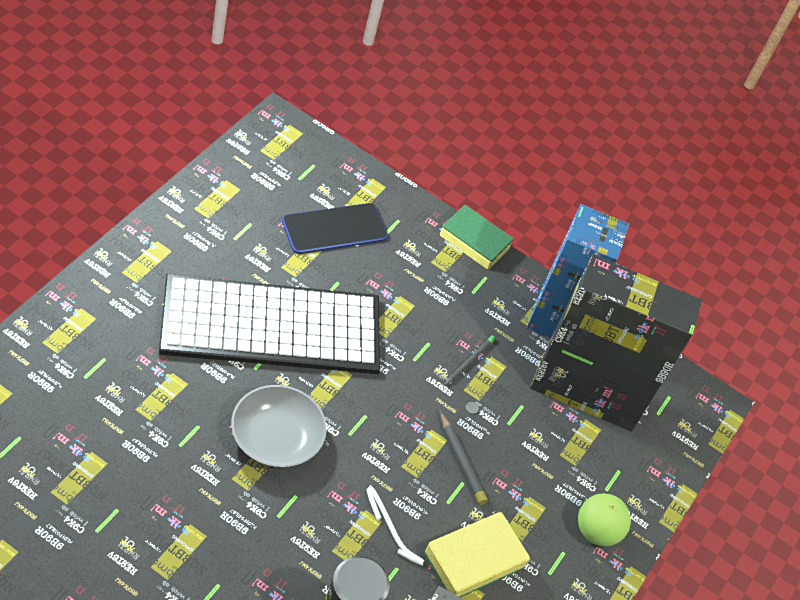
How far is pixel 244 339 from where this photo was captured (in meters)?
1.90

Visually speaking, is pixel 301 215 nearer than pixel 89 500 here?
No

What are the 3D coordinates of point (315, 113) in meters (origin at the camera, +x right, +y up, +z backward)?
(-0.201, 0.443, -3.309)

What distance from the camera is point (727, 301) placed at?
3.21 meters

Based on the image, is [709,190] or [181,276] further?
[709,190]

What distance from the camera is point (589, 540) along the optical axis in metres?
1.81

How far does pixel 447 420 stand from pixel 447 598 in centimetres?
37.6

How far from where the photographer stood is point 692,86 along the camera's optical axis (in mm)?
3638

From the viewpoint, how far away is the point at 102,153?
310.5 centimetres

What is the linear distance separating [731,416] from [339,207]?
2.130 feet

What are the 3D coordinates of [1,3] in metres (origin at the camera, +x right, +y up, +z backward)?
(-0.951, 0.707, -3.321)

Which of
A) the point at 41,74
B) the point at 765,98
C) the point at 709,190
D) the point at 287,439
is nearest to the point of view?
the point at 287,439

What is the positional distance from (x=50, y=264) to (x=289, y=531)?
133.7cm

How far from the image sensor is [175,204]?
203.3cm

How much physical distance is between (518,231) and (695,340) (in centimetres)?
47.1

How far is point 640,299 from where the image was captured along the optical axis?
1.78m

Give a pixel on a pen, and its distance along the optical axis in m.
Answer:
[470,360], 1.960 m

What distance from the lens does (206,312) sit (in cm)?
190.8
